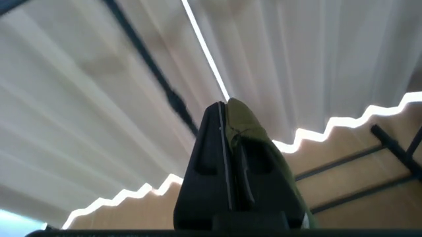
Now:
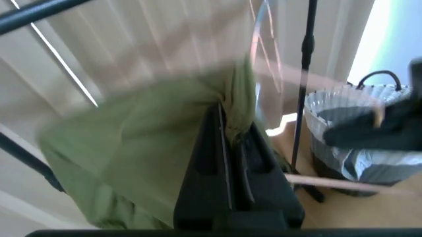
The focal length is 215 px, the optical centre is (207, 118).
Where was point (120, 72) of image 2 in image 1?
[232, 12]
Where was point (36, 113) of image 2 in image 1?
[156, 48]
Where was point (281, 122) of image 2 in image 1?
[402, 101]
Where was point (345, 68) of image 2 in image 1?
out of view
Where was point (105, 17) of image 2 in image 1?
out of view
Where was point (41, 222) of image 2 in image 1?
[144, 150]
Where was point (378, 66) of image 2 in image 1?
out of view
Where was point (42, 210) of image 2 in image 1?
[146, 140]
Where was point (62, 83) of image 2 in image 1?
[181, 19]
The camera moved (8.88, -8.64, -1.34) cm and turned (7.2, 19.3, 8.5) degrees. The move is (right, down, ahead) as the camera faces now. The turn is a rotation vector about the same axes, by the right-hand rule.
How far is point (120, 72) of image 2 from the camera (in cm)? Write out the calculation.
Same point in image 1: (232, 12)
Lens distortion: small
Corrected for the turn = (232, 12) rotated by (-7.2, -19.3, -8.5) degrees = (146, 44)
Parallax in y = 44 − 72 = -28 px
Pixels from centre = 44 − 118 = -74 px
Depth = (focal length × move down − pixels from centre × move ahead) ÷ parallax = (215 × (-8.64) − (-74) × (-1.34)) ÷ (-28) = (-1857.6 − 99.16) ÷ (-28) = -1956.76 ÷ (-28) = 69.9 cm
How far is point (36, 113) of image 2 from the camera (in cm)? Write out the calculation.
Same point in image 1: (156, 48)
Lens distortion: small
Corrected for the turn = (156, 48) rotated by (-7.2, -19.3, -8.5) degrees = (63, 83)
Parallax in y = 83 − 113 = -30 px
Pixels from centre = 83 − 118 = -35 px
Depth = (focal length × move down − pixels from centre × move ahead) ÷ parallax = (215 × (-8.64) − (-35) × (-1.34)) ÷ (-30) = (-1857.6 − 46.9) ÷ (-30) = -1904.5 ÷ (-30) = 63.5 cm
